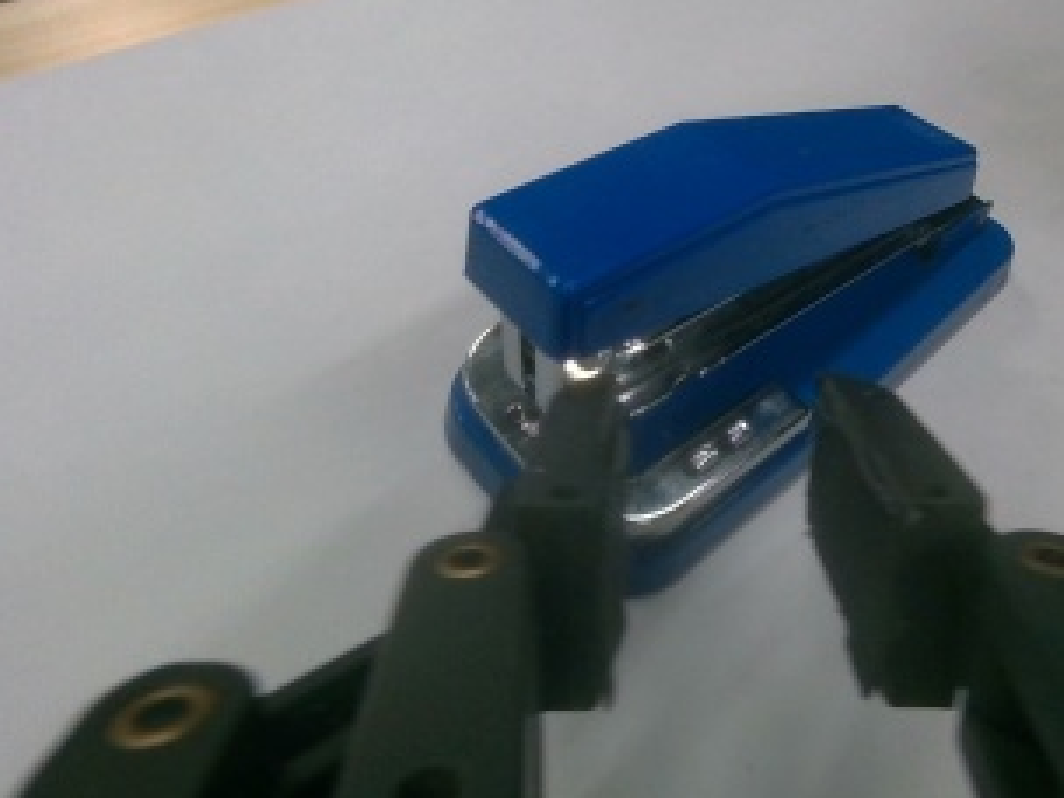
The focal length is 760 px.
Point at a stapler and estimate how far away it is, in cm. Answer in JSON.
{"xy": [761, 253], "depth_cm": 11.8}
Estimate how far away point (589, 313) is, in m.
0.098
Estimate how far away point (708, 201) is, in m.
0.110
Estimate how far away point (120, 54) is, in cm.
22.3
